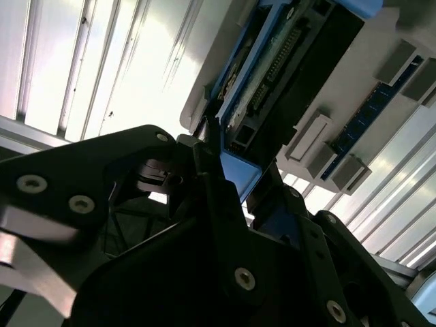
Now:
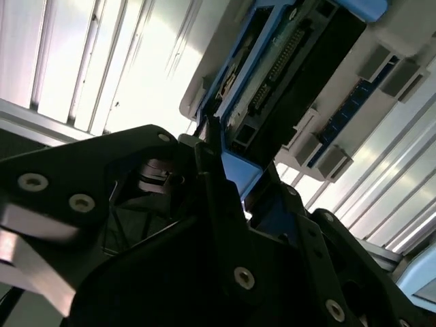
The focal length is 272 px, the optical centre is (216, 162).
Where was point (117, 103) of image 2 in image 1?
[111, 113]
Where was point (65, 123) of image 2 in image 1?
[55, 135]
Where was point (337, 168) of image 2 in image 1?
[354, 180]
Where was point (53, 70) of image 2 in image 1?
[40, 78]
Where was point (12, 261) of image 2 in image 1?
on the gripper
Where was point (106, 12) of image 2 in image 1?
[97, 14]
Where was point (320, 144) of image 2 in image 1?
[335, 155]
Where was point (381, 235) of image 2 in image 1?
[395, 249]
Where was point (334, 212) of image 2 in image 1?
[347, 225]
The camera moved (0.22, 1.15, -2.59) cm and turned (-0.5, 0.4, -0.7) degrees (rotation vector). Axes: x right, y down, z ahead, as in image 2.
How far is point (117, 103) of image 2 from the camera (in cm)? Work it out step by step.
Same point in image 1: (111, 113)
Lens distortion: small
Corrected for the turn = (111, 113) rotated by (0.5, -0.4, 0.7) degrees = (109, 109)
Disparity in x = 109 - 117 = -8 px, too small to triangulate
Depth by eye ≈ 29.6 cm
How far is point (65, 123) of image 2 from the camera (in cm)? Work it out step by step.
Same point in image 1: (55, 135)
Lens distortion: small
Corrected for the turn = (55, 135) rotated by (0.5, -0.4, 0.7) degrees = (53, 130)
Disparity in x = 53 - 65 = -12 px
Pixels from centre = 53 - 216 = -163 px
Depth = (focal length · move right - pixels from centre · move ahead) / disparity = (272 · 0.22 - (-163) · (-2.59)) / (-12) = (59.84 - 422.17) / (-12) = -362.33 / (-12) = 30.2 cm
